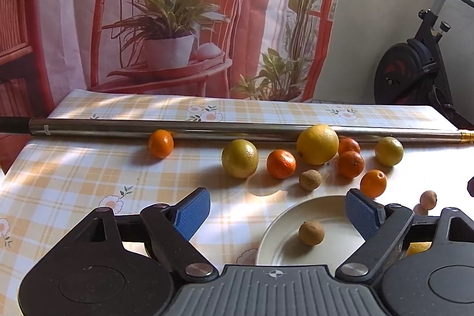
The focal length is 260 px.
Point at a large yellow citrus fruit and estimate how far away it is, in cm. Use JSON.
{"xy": [317, 143], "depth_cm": 35.3}
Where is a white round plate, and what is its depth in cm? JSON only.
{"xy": [280, 246], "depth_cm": 24.5}
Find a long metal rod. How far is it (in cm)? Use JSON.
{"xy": [268, 128], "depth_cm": 39.1}
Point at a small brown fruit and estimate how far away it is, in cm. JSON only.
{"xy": [311, 232], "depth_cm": 24.7}
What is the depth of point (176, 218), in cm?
9.9
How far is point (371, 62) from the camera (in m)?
1.56
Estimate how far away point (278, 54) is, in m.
0.92
